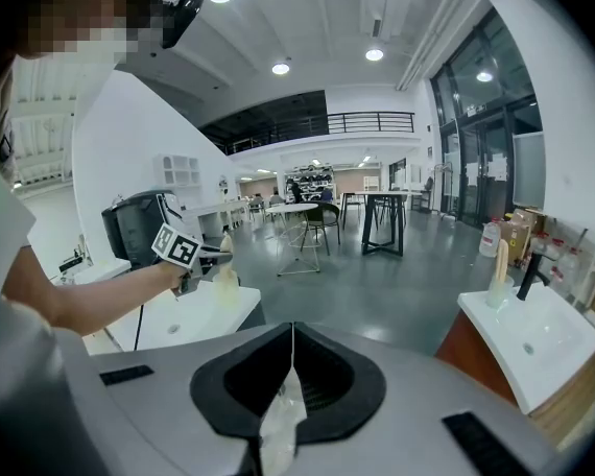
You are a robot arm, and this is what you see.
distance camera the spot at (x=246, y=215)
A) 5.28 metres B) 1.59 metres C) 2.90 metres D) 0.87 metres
A
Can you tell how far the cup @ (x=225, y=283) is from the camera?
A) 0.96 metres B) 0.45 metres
B
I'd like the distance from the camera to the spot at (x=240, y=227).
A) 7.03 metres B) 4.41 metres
B
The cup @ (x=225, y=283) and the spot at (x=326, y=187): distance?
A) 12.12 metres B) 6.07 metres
B
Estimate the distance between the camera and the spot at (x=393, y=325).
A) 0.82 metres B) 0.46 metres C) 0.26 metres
A
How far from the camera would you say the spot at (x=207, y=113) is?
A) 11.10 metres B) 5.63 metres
B
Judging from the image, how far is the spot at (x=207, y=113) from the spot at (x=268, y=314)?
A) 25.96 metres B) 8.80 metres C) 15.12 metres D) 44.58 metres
B
